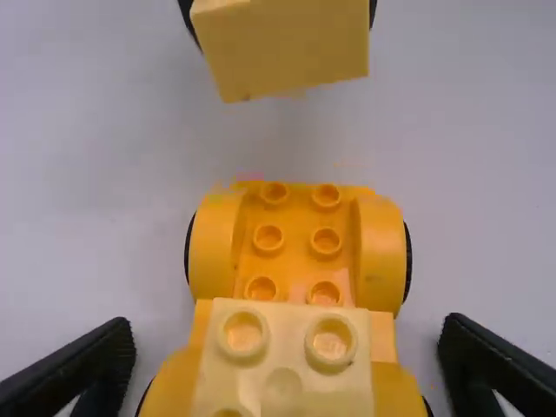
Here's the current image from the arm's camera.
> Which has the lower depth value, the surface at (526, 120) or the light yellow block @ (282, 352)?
The light yellow block @ (282, 352)
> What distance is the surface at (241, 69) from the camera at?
Approximately 0.078 m
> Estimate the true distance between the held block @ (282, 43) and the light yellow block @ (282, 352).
Approximately 0.064 m
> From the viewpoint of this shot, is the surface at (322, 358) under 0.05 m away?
No
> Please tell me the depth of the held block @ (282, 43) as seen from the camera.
Approximately 0.073 m
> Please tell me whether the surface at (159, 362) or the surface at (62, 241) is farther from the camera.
The surface at (62, 241)
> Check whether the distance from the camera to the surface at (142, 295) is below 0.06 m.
No
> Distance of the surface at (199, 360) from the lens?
Approximately 0.070 m
